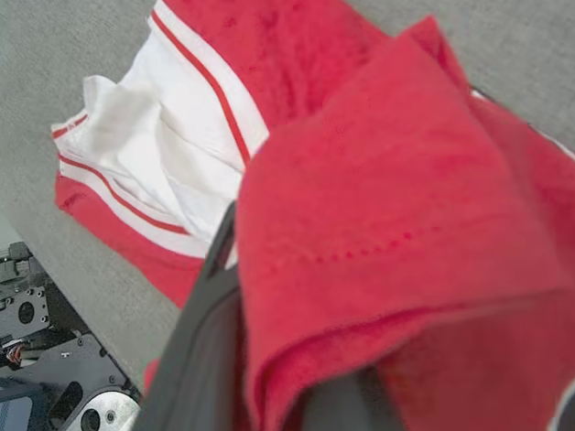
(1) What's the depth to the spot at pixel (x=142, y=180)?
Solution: Roughly 21.5 cm from the viewpoint.
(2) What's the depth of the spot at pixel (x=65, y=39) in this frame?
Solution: About 26.6 cm from the camera.
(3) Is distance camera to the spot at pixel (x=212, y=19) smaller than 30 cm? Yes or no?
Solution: yes
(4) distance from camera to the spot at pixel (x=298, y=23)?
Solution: That's 19.6 cm.
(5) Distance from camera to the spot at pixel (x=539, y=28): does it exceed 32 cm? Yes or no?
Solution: no
